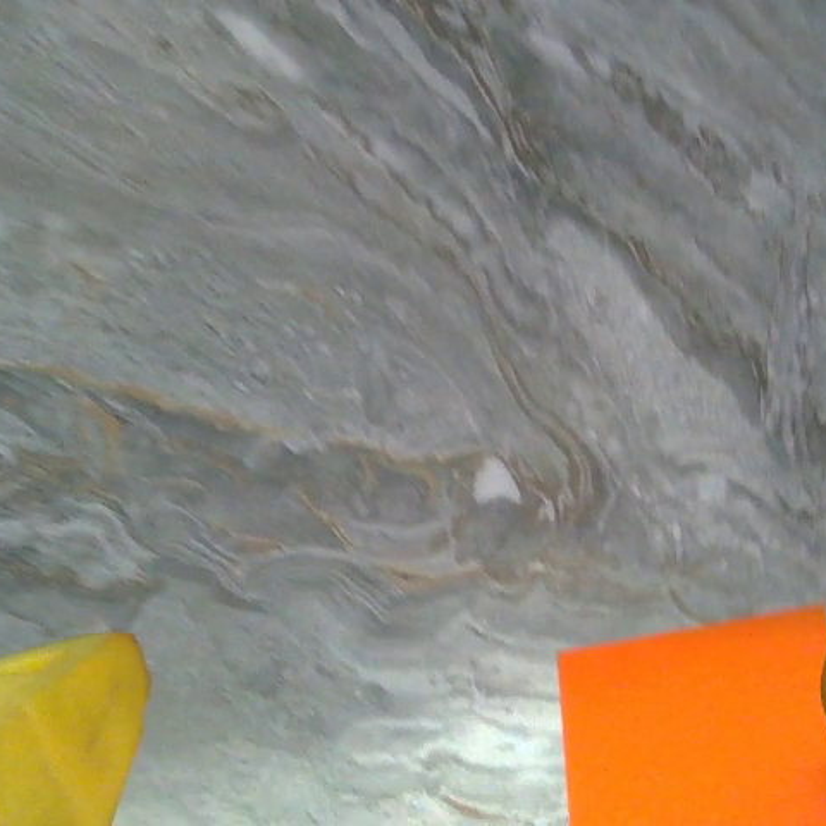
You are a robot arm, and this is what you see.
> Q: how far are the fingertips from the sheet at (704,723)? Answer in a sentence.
Distance from the claw tips to the sheet at (704,723) is estimated at 9.9 inches.
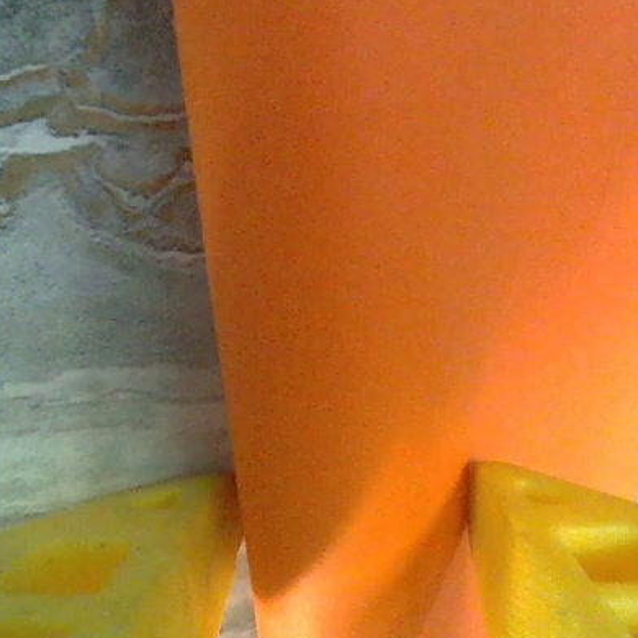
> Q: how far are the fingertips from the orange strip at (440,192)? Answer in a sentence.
Distance from the claw tips to the orange strip at (440,192) is estimated at 1.8 inches.
